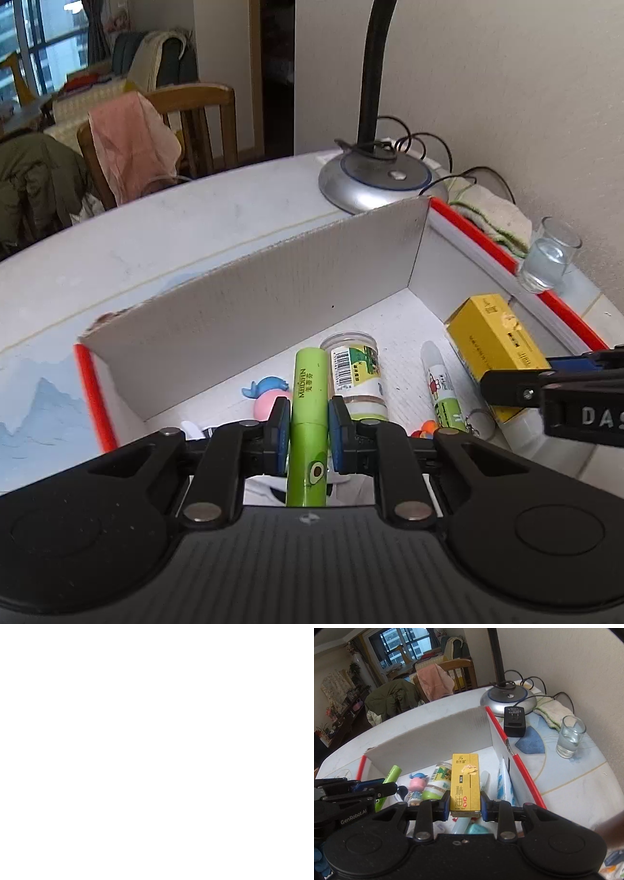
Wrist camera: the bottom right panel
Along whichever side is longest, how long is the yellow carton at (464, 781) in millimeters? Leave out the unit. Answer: 66
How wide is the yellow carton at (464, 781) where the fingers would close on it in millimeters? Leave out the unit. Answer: 28
